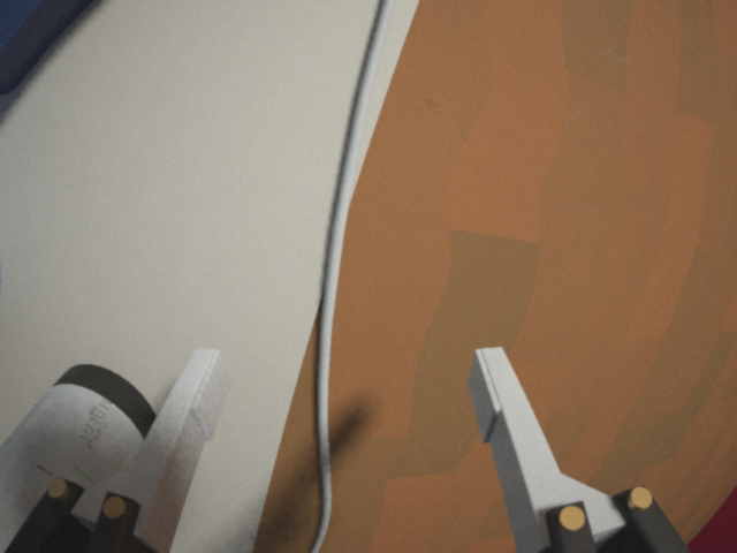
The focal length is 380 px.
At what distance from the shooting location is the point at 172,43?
8.8 centimetres

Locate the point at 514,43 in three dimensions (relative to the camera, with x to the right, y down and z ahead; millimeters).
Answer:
(47, -76, 100)

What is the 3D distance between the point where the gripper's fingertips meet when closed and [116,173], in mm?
93

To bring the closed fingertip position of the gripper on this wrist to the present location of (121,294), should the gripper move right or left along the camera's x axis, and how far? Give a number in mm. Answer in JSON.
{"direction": "left", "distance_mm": 79}

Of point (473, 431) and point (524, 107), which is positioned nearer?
point (524, 107)

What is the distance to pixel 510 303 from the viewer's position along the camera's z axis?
0.130m

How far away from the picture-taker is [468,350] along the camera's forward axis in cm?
13.5

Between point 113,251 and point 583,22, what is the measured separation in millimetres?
183

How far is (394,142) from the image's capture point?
10.8 centimetres

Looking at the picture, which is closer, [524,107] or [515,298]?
[524,107]

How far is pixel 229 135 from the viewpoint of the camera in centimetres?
10.0

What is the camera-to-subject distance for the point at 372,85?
0.098 m

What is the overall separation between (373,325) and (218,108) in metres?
0.085

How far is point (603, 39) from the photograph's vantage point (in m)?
0.101

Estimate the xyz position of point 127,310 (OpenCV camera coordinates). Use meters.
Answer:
(-0.084, 0.012, 0.113)

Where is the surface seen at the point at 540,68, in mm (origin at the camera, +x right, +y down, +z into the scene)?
(58, -69, 104)

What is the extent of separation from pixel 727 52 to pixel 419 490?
0.274m

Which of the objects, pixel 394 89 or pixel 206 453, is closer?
pixel 394 89

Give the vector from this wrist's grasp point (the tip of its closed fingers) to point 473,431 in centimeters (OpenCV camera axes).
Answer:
(5.1, 4.3, 5.7)

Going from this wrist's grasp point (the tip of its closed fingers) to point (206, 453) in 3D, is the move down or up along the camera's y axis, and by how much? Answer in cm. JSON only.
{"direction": "down", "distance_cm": 5.1}

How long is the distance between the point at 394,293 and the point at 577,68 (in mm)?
104

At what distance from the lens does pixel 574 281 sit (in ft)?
0.431

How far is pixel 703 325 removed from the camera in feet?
0.508

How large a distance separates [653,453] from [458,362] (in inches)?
7.59

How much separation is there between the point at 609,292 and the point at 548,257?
1.53 inches
